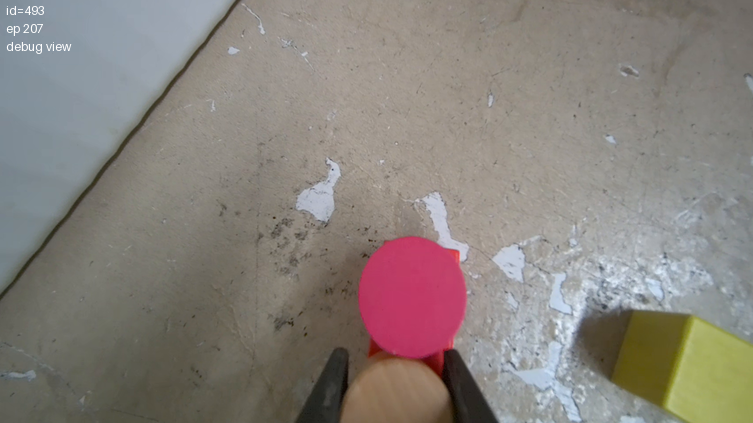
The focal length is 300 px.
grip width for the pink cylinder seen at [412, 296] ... 29 mm.
